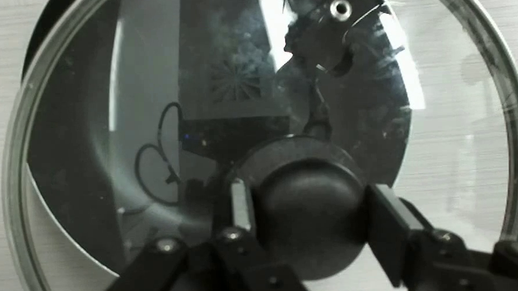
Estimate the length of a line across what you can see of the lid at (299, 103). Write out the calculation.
True size ~ 24.5 cm
Edges: (5, 163), (512, 61)
Size in the image = sqrt((512 - 5)**2 + (163 - 61)**2) = 517 px
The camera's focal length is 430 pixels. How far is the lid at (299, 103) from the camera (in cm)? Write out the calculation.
Distance from the camera = focal length * true size / size in the image = 430 * 24.5 / 517 = 20.4 cm
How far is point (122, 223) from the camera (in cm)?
21.5
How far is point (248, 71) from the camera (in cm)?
20.1
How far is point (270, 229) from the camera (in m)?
0.16
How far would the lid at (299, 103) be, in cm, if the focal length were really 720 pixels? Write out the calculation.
Distance from the camera = focal length * true size / size in the image = 720 * 24.5 / 517 = 34.1 cm
